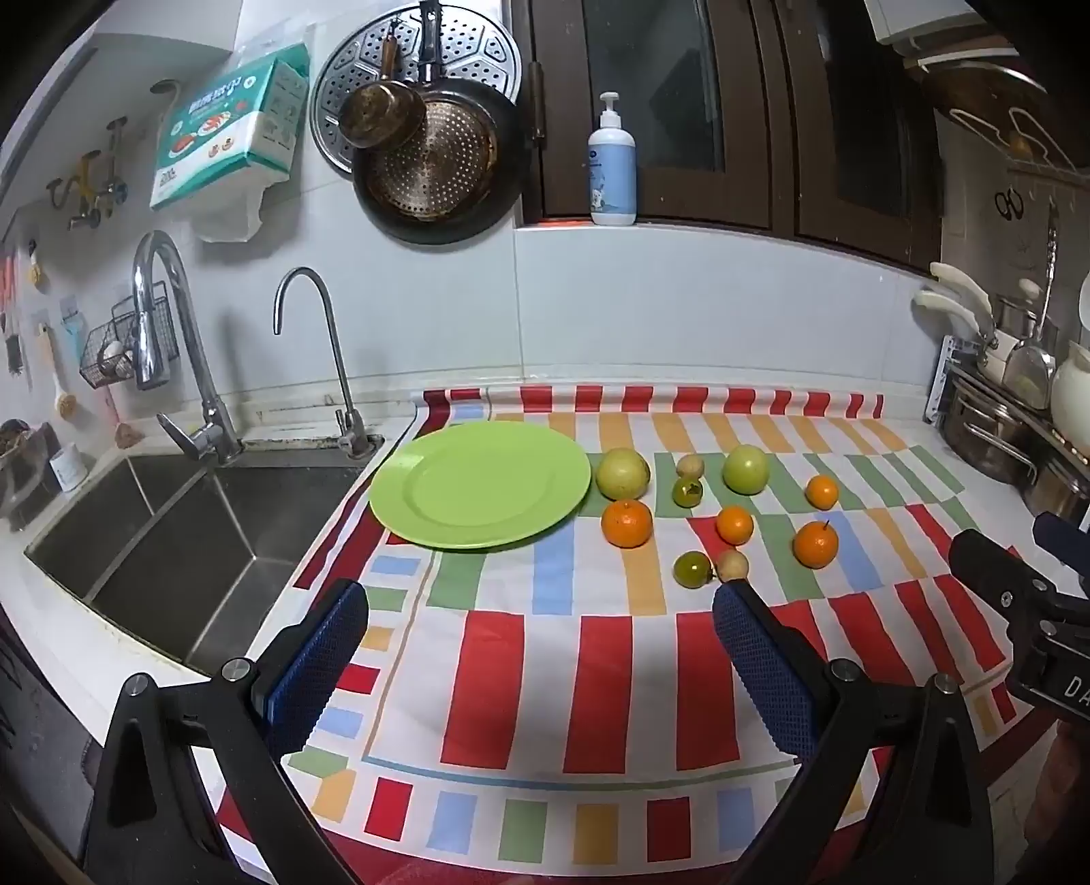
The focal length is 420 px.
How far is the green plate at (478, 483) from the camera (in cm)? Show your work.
Real size ≈ 21.9 cm
Edges: (370, 493), (590, 475)
Size in the image = √((590 − 370)² + (493 − 475)²) = 221 px
Depth = focal length × real size ÷ size in the image = 420 × 21.9 ÷ 221 = 41.6 cm
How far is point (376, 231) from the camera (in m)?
0.471
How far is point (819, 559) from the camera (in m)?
0.283
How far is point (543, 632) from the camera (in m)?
0.271
